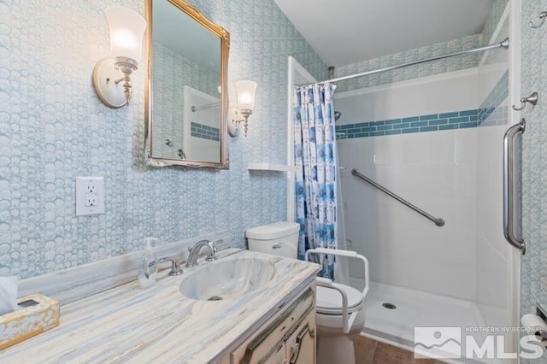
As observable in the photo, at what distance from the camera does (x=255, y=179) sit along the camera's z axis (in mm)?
1630

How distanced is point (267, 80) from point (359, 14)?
0.96 m

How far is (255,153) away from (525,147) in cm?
136

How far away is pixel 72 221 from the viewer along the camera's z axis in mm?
797

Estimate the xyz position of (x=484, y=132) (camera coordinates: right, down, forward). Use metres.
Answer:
(1.67, -0.39, 2.04)

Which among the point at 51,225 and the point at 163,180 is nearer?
the point at 51,225

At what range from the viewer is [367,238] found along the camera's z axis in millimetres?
2760

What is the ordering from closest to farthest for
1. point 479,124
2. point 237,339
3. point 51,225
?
point 237,339 < point 51,225 < point 479,124

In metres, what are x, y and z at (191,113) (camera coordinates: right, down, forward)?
(-0.38, -0.32, 1.21)

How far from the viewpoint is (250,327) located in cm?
69

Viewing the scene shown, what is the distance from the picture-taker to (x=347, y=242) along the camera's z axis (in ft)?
9.30

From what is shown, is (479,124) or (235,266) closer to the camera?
(235,266)

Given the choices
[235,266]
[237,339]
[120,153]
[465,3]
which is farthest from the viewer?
[465,3]

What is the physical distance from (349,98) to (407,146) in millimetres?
799

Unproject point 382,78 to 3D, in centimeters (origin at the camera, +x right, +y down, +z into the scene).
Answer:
(114, -108, 269)

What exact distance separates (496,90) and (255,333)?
82.1 inches

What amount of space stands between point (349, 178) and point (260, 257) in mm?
1904

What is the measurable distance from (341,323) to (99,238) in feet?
4.00

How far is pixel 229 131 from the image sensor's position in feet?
4.63

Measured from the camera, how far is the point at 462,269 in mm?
2365

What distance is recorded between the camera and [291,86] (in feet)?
6.70

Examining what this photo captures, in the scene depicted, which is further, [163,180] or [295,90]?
[295,90]

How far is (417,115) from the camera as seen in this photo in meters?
2.52
